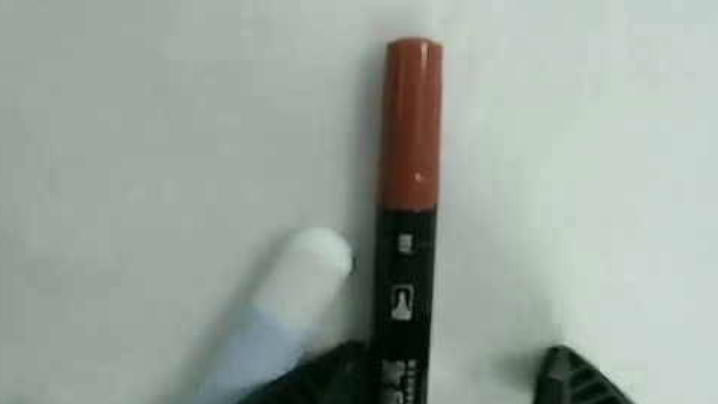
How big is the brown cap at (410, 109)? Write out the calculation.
Actual span ~ 3.0 cm
Endpoints: (407, 210), (413, 38)
Span in the image = sqrt((413 - 407)**2 + (210 - 38)**2) = 172 px
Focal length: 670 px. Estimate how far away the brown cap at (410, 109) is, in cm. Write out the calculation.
Distance from the camera = focal length * actual span / span in the image = 670 * 3.0 / 172 = 11.7 cm
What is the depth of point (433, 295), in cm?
13.4
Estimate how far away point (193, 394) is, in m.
0.135
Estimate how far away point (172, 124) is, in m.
0.121
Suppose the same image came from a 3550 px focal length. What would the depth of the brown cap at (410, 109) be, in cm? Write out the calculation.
Distance from the camera = focal length * actual span / span in the image = 3550 * 3.0 / 172 = 61.9 cm
